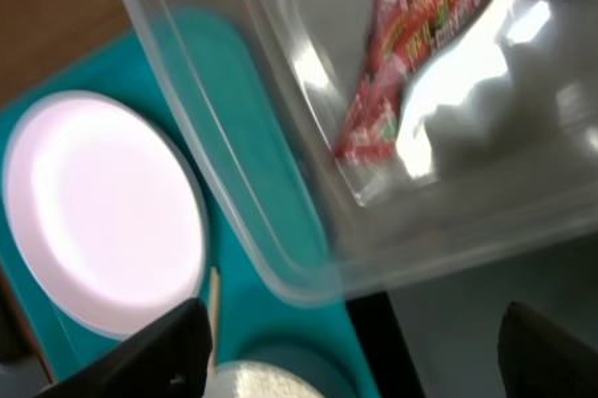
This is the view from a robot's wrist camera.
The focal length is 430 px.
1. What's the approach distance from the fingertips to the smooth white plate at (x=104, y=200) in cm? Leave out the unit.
21.6
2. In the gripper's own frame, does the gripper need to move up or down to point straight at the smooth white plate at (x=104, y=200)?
down
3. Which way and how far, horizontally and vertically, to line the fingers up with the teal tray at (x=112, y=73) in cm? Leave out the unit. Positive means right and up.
[-17.4, 0.3]
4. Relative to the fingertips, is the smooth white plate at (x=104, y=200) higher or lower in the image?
higher
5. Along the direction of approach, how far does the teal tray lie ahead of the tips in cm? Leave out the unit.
23.4
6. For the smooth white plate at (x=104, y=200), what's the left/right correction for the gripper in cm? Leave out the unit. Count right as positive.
-19.3
